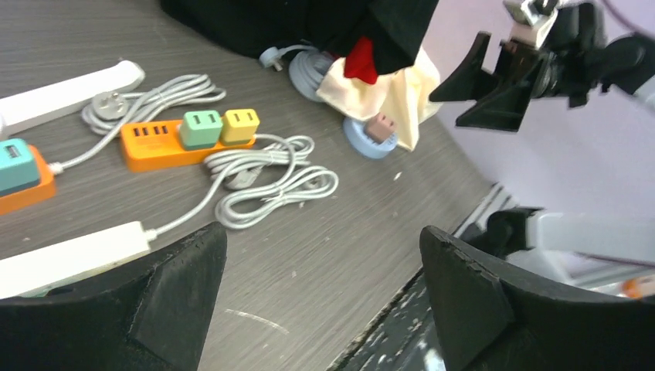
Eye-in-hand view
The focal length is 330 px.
Q: Which sideways error, right or left from the camera's view, does the gripper have when the white power strip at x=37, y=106 is the reference?
(A) right (B) left
A: A
Q: Which horizontal direction in the image must a gripper holding the white power strip go to deliver it to the teal plug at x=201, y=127, right or left?
(A) left (B) right
A: B
Q: When the teal plug is dragged toward the photo's centre, which side of it leads, right or left?
(A) right (B) left
A: A
